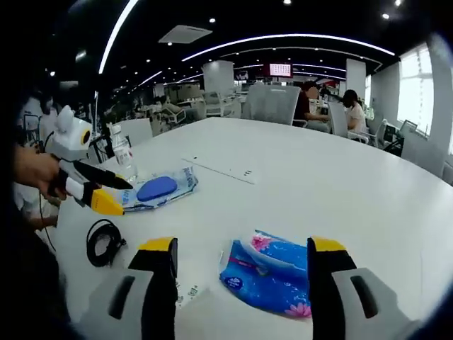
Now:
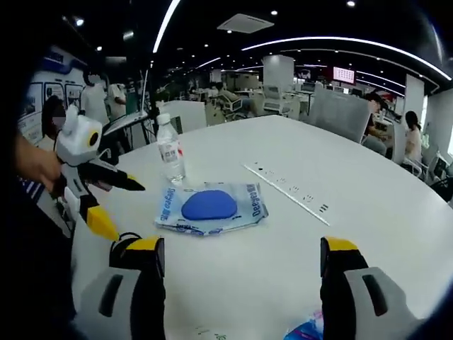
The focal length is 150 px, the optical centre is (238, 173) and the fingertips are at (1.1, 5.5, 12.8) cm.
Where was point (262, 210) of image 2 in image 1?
[194, 181]
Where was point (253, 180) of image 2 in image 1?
[188, 165]
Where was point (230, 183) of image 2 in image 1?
[171, 171]
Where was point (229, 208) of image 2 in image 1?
[171, 186]
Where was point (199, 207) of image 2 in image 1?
[149, 190]
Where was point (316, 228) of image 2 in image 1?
[241, 187]
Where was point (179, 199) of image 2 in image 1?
[134, 189]
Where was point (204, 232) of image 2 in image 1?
[154, 205]
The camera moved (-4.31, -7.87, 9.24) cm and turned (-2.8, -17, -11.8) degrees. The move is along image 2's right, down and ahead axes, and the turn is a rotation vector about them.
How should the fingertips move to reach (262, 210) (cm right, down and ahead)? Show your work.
Match in image 1: (194, 181)
Lens distortion: small
Corrected for the turn = (194, 181) rotated by (2.8, 17, 11.8) degrees = (239, 169)
Parallax in y = 169 - 210 = -41 px
Pixels from centre = 169 - 173 = -4 px
Depth = (focal length * move down - pixels from centre * move ahead) / parallax = (150 * (-7.87) - (-4) * 9.24) / (-41) = (-1180.5 - (-36.96)) / (-41) = -1143.54 / (-41) = 27.9 cm
Right of the camera ≈ 4.5 cm
Down from the camera ≈ 7.2 cm
Offset = (right, down, depth) - fingertips = (4.5, 7.2, 27.9) - (1.1, 5.5, 12.8) = (3.4, 1.7, 15.1) cm
Would closing now pinch that exact spot? no
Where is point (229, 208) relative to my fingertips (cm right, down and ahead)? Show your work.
Match in image 1: (171, 186)
Lens distortion: small
Corrected for the turn = (171, 186) rotated by (2.8, 17, 11.8) degrees = (219, 169)
Parallax in y = 169 - 208 = -39 px
Pixels from centre = 169 - 173 = -4 px
Depth = (focal length * move down - pixels from centre * move ahead) / parallax = (150 * (-7.87) - (-4) * 9.24) / (-39) = (-1180.5 - (-36.96)) / (-39) = -1143.54 / (-39) = 29.3 cm
Right of the camera ≈ -1.8 cm
Down from the camera ≈ 7.0 cm
Offset = (right, down, depth) - fingertips = (-1.8, 7.0, 29.3) - (1.1, 5.5, 12.8) = (-2.9, 1.5, 16.5) cm
Would closing now pinch that exact spot? no
